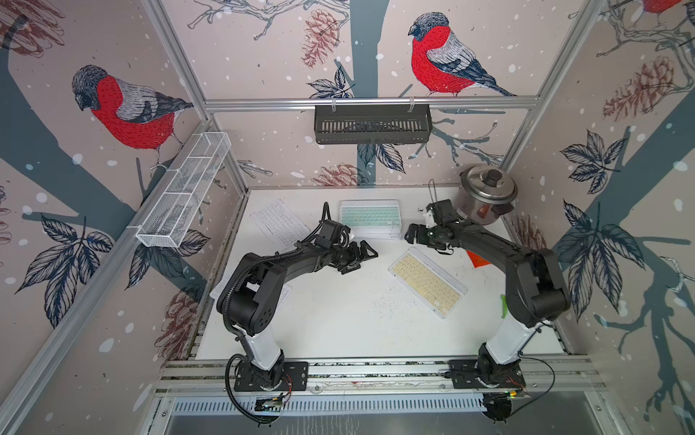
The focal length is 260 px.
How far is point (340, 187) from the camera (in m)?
1.269
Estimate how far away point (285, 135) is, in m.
1.072
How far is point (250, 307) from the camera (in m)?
0.477
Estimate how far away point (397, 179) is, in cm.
125.0
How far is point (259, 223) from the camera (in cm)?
111.3
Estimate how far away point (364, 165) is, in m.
1.199
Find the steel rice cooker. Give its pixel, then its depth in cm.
(487, 186), 96.6 cm
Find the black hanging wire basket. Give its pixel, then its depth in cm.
(357, 127), 106.7 cm
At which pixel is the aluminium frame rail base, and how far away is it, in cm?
(576, 376), 76.1 cm
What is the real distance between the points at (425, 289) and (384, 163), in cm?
57.5
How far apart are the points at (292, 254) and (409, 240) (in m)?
0.427
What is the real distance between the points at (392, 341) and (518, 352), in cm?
34.4
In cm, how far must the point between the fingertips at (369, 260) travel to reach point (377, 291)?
11.3
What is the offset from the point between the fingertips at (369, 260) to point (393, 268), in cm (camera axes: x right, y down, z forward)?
9.1, 3.9, 6.2
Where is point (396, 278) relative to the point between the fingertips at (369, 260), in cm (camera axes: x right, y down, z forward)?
10.1, 7.1, 3.8
